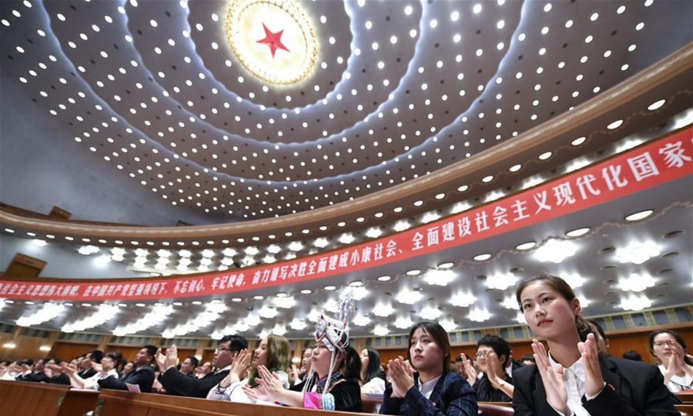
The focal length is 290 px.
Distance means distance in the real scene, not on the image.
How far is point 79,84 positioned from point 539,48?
16.2 meters

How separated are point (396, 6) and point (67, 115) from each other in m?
13.8

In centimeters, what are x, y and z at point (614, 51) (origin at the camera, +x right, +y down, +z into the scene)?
(780, -454, 848)

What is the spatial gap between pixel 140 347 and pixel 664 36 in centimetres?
2342

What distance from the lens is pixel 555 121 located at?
7.80 metres

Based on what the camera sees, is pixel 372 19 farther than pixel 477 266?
Yes

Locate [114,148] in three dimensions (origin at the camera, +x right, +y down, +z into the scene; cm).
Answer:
(-1076, -274, 1348)

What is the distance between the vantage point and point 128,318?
38.2 ft

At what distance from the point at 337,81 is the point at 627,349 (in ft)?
39.4

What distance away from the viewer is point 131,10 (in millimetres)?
9031

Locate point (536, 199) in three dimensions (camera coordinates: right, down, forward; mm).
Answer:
(3045, -134, 4676)

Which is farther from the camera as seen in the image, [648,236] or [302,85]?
[302,85]

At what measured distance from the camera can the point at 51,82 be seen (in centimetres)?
1112

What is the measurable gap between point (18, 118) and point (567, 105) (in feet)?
68.8

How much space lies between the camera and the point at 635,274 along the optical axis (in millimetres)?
6098

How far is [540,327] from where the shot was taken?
125cm

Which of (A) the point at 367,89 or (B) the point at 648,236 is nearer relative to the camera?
(B) the point at 648,236

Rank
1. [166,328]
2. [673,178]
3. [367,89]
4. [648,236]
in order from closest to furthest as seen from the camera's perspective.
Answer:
[673,178], [648,236], [367,89], [166,328]

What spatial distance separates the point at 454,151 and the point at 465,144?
50 cm

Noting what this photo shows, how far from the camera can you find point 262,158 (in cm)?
1353

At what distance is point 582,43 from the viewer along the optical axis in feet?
27.4

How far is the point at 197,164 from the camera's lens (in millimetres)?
13961

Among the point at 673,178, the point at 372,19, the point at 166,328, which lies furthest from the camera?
the point at 166,328
